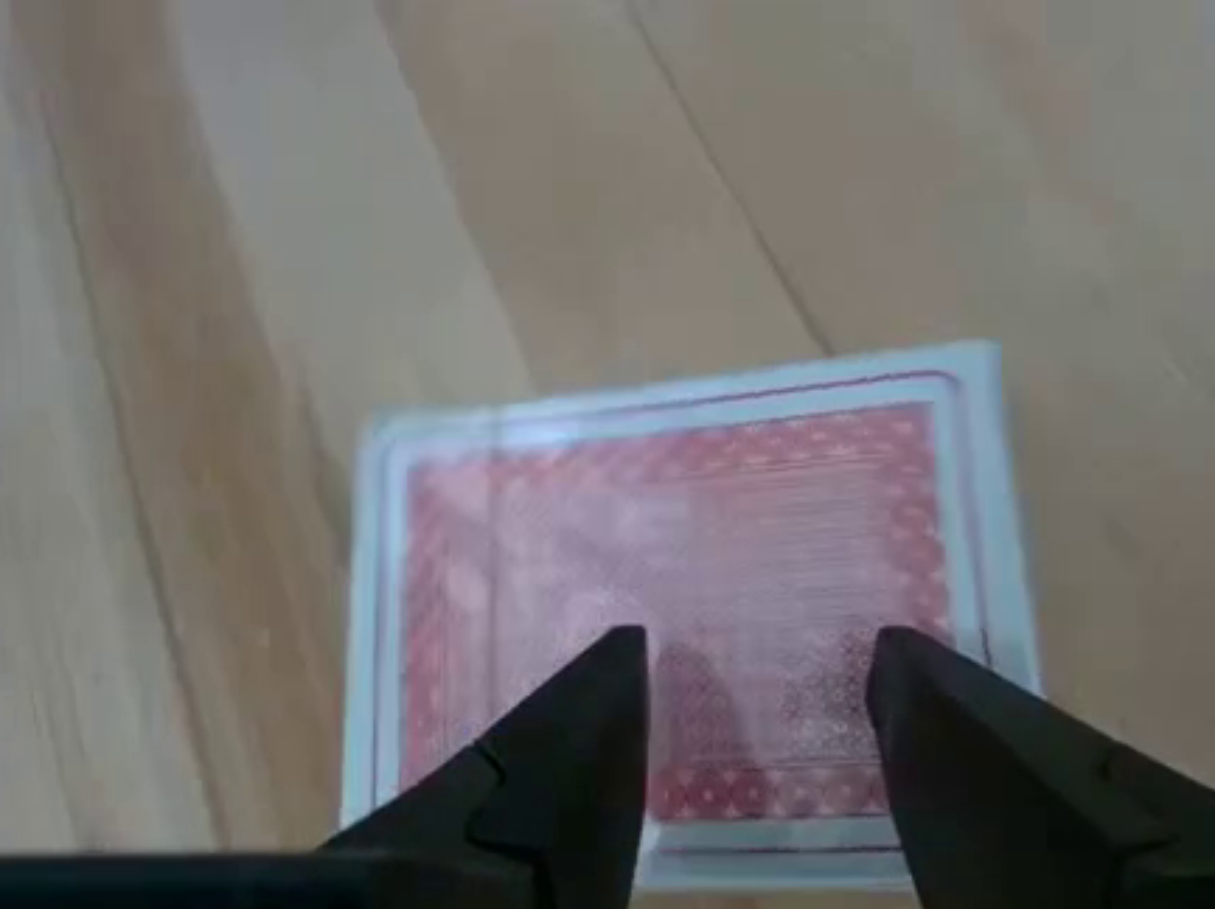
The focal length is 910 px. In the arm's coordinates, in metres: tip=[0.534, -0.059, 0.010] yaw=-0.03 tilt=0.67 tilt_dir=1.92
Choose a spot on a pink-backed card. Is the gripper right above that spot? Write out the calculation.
Pink-backed card: at (688, 573)
Where the gripper would land: (789, 677)
Offset right in the picture ≈ -0.014 m
Offset up in the picture ≈ 0.015 m
Picture right, in the arm's axes = (cos(yaw), sin(yaw)) = (cos(-0.03), sin(-0.03)) = (1.000, -0.030)
Picture up, in the arm's axes = (-sin(yaw), cos(yaw)) = (0.030, 1.000)
Move = offset right * picture right + offset up * picture up = -0.014 * (1.000, -0.030) + 0.015 * (0.030, 1.000) = (-0.014, 0.015) m
Target = tip + move = (0.534, -0.059) + (-0.014, 0.015) = (0.520, -0.044) m
Length of the move = sqrt((-0.014)^2 + 0.015^2) = 0.021 m
Lined up (within 0.02 m)? 0.021 >= 0.02, so no
